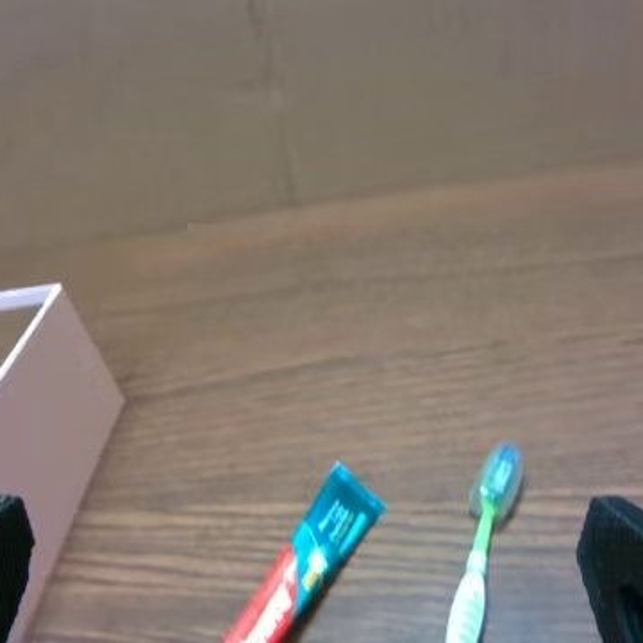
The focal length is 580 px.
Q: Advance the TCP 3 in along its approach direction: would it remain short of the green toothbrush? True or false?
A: true
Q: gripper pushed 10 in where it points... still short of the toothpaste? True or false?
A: false
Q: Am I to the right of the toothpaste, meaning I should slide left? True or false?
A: false
